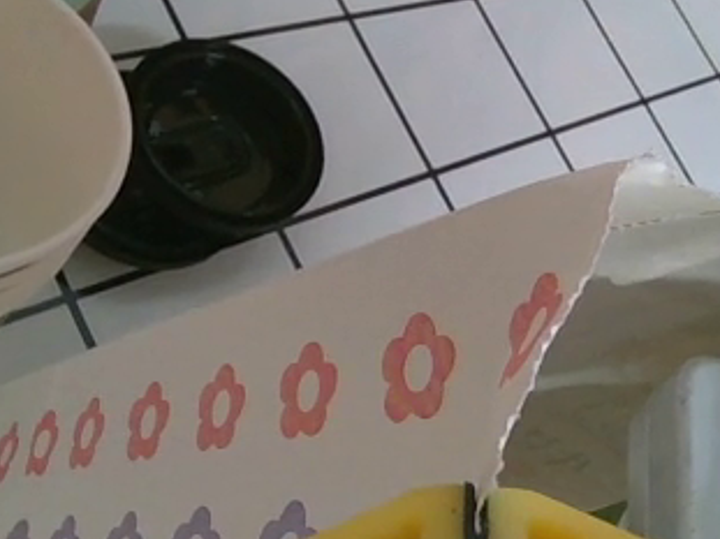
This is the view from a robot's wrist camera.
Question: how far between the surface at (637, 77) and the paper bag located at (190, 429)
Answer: 51.4 centimetres

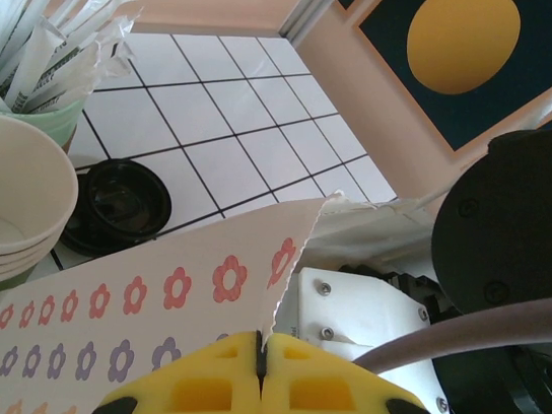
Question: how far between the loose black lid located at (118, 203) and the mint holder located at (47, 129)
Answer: 14.6 centimetres

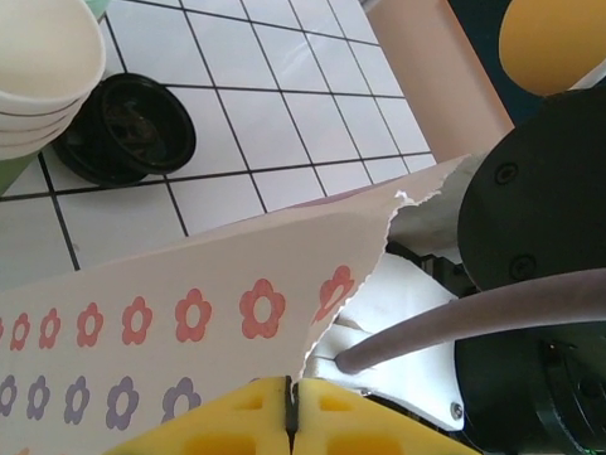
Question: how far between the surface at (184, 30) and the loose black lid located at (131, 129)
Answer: 18.1 centimetres

